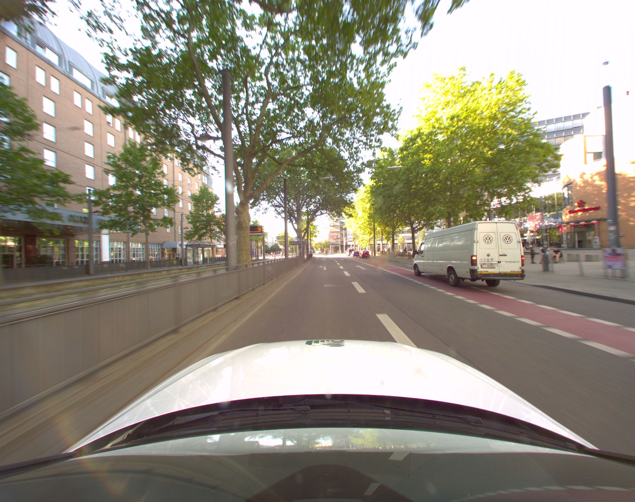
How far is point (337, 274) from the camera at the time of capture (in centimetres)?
1528

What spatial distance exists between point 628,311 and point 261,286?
10457mm

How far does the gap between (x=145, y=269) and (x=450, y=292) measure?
2495cm

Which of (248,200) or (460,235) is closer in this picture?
(460,235)

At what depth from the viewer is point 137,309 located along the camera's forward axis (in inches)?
121

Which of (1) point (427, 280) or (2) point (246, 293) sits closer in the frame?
(2) point (246, 293)

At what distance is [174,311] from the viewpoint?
3.84m

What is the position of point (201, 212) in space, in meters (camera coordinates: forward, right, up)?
(33.68, -17.10, 5.24)

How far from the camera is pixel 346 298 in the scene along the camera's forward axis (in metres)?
7.73

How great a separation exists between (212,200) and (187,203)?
2320 cm

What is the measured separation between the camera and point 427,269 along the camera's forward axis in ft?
41.6

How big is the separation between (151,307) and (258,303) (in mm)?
3488

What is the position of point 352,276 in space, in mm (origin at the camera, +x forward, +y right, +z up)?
(14401, 1839, -1587)

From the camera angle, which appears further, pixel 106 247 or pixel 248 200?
pixel 106 247

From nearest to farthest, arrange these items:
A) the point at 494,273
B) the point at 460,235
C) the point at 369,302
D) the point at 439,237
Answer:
the point at 369,302, the point at 494,273, the point at 460,235, the point at 439,237

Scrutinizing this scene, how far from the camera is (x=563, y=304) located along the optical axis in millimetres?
6726

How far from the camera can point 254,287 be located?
8.14 m

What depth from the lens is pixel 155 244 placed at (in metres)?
41.9

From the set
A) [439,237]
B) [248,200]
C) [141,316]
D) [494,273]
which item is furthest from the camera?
[248,200]

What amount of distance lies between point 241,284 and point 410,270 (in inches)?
544

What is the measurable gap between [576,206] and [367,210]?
3256 centimetres

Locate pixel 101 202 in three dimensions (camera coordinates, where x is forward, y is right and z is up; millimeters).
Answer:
(19428, -18001, 3837)

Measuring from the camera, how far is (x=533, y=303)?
6.82m
